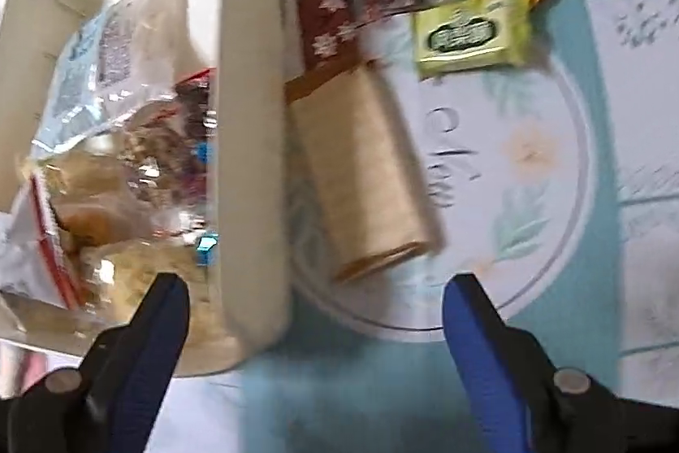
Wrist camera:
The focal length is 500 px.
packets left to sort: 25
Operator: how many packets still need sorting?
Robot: 25 packets
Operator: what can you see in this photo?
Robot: there's a cream box of wrapped packets, a brown packet, a yellow-green packet, a patterned table covering and two gripper fingers.
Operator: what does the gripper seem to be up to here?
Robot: it looks like it's moving small wrapped packets between the table and a box.
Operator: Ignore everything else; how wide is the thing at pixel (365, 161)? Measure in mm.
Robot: 62 millimetres
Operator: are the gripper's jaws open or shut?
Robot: they're open, with a wide gap between them.
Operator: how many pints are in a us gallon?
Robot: there are 8 pints in a us gallon.
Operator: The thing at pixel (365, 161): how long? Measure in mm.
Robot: 114 millimetres
